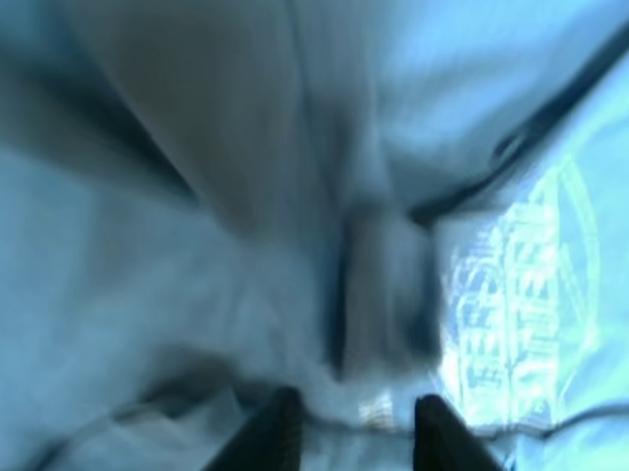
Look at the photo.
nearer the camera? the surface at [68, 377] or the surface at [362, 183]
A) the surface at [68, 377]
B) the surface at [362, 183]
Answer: B
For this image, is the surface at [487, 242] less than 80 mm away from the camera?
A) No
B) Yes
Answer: A
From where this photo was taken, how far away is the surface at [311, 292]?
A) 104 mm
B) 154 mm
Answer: B
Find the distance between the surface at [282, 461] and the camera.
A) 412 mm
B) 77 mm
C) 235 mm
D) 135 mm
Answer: B
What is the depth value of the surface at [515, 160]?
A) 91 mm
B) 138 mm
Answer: B
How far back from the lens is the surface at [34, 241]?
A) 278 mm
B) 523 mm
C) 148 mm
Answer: C
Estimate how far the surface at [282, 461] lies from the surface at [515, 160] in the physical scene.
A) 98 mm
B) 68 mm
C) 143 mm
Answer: A
